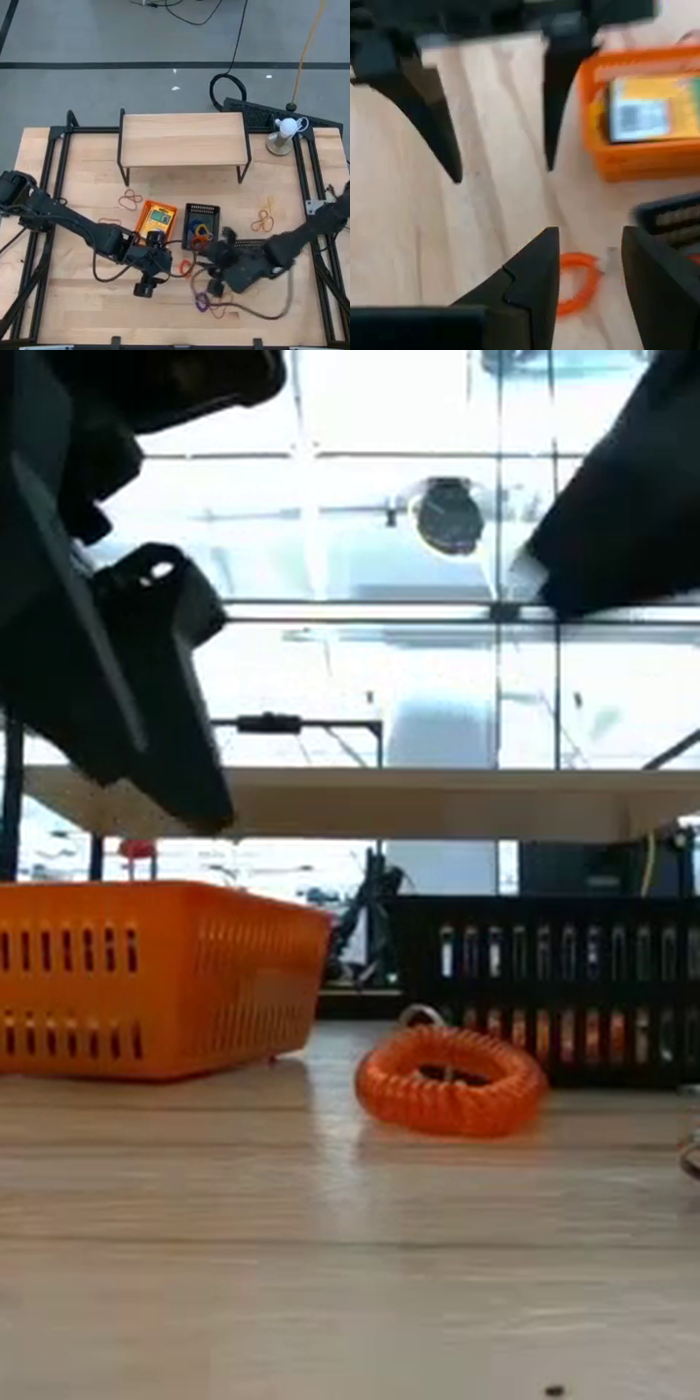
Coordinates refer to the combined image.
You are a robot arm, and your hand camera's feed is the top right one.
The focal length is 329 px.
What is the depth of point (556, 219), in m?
0.250
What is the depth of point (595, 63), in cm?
26.6
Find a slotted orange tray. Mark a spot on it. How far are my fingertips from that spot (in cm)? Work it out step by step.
Where the fingertips would meet: pixel (587, 242), depth ≈ 10.9 cm
Slotted orange tray: pixel (690, 152), depth ≈ 22.8 cm
Forward = object depth - fingertip depth = 22.8 - 10.9 = 11.9 cm
Right of the fingertips ≈ 8.3 cm
Down from the fingertips ≈ -4.2 cm
Straight-line distance = sqrt(forward^2 + right^2 + down^2) = sqrt(11.9^2 + 8.3^2 + (-4.2)^2) = 15.1 cm
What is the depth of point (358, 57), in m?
0.145
